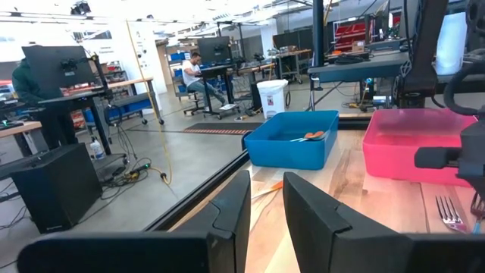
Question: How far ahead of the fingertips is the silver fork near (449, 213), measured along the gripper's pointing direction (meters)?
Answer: 0.189 m

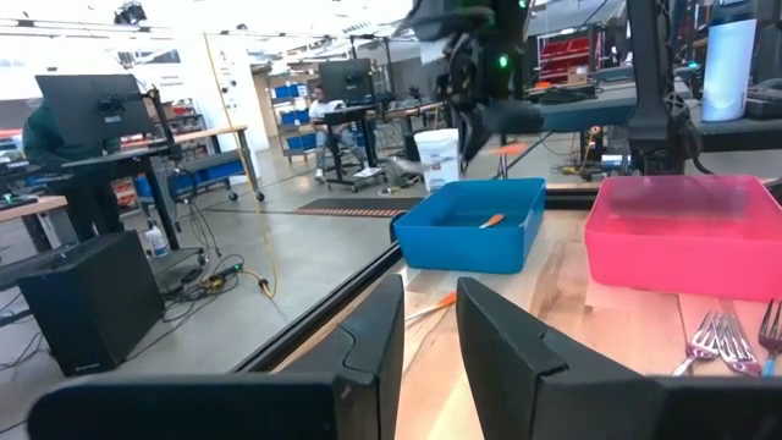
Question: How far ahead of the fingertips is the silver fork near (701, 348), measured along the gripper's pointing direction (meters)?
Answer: 0.184 m

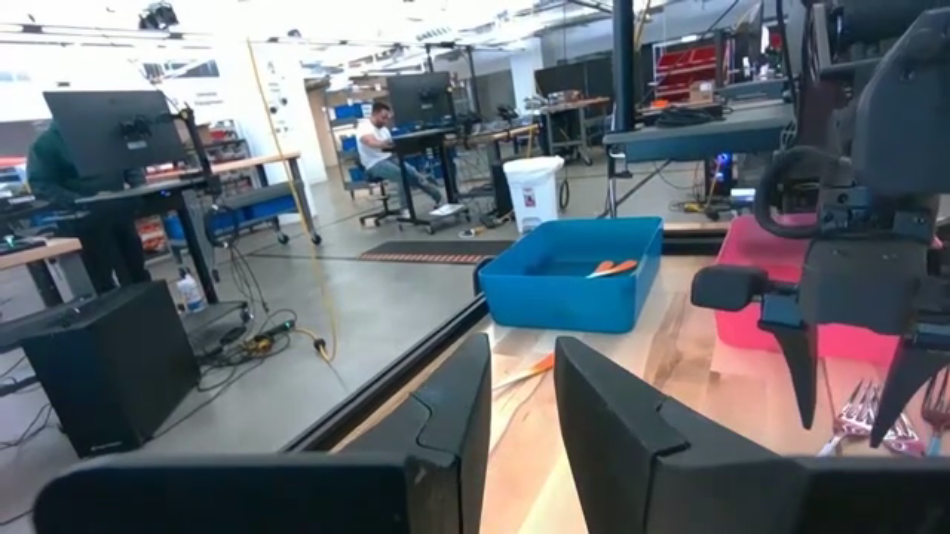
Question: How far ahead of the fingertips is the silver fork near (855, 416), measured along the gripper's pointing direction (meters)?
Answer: 0.194 m

